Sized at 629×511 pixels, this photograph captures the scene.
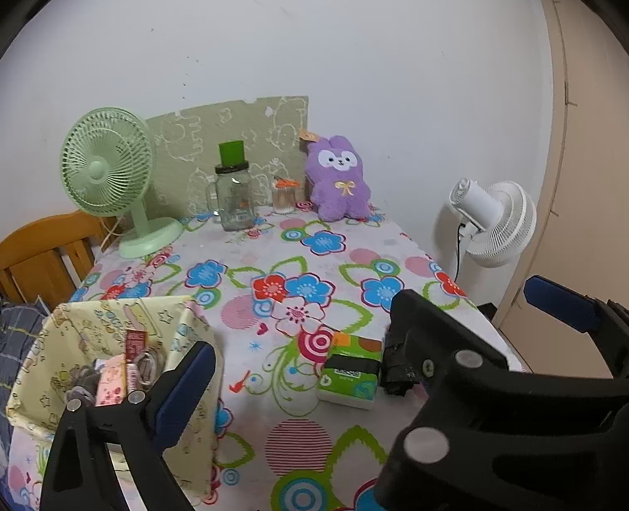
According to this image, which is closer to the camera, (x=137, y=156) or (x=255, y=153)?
(x=137, y=156)

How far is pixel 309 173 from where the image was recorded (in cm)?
57.8

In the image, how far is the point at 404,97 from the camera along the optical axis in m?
0.58

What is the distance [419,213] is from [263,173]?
0.51 meters

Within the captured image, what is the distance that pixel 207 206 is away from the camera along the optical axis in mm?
636

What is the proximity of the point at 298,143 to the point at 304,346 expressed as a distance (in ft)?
1.68

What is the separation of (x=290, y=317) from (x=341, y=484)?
0.21 metres

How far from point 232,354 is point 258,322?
0.187 feet

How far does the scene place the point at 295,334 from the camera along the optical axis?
292 mm

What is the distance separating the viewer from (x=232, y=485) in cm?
13.8

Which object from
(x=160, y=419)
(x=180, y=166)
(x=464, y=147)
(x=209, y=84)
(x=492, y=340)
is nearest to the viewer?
(x=160, y=419)

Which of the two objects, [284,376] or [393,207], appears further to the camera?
[393,207]

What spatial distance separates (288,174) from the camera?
25.39 inches

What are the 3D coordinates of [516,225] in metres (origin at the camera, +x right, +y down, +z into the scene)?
(0.545, -0.092, 0.529)

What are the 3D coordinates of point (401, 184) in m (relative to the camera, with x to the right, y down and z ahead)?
(0.264, -0.217, 0.724)

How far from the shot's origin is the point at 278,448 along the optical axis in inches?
6.80

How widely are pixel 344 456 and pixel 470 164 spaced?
0.91 metres

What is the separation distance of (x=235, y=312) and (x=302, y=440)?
191 mm

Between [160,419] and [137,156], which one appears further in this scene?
[137,156]

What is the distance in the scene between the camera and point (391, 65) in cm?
52.7

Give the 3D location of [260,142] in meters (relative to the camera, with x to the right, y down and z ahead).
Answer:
(-0.134, -0.283, 0.587)

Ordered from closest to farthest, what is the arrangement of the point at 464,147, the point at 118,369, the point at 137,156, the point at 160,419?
the point at 160,419, the point at 118,369, the point at 137,156, the point at 464,147

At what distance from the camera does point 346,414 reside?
203 millimetres
